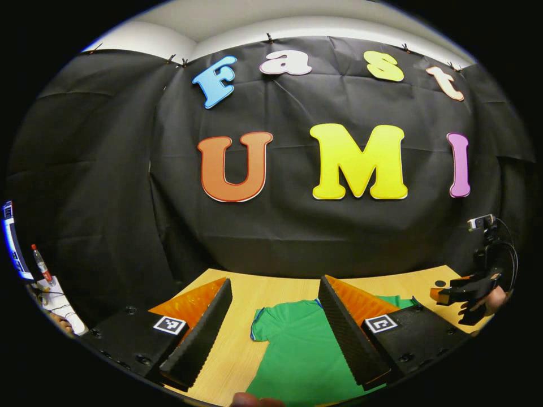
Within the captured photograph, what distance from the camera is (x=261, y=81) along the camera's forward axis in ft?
1.97

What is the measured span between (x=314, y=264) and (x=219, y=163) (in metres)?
0.56

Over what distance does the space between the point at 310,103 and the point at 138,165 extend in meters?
0.75

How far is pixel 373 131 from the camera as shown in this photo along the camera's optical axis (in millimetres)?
511

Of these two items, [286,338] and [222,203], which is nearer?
[286,338]

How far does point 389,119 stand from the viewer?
1.612ft

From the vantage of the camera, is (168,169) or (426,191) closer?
(426,191)

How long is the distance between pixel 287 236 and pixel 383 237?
13.75 inches

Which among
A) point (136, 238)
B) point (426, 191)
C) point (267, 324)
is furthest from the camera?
point (136, 238)

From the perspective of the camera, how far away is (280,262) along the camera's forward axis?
2.104ft

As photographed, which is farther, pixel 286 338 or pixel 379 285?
pixel 379 285

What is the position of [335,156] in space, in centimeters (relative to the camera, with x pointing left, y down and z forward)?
(-21.0, -17.7, 55.6)

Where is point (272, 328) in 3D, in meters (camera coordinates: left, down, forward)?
(0.002, 0.366, 0.364)

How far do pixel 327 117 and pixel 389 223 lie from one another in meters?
0.48

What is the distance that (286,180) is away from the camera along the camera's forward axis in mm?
611

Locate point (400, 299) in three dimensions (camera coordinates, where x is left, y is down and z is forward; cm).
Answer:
(-39.1, 33.3, 37.2)

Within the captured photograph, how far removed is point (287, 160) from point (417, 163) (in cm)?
48.9

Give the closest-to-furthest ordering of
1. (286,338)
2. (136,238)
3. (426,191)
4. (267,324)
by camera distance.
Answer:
(286,338), (267,324), (426,191), (136,238)

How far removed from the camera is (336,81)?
1.721 ft

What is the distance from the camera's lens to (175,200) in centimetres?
67.6

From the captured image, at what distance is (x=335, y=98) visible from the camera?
0.54 meters

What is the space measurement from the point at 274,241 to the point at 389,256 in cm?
44.7

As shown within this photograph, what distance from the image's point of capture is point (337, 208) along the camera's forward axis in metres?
0.57
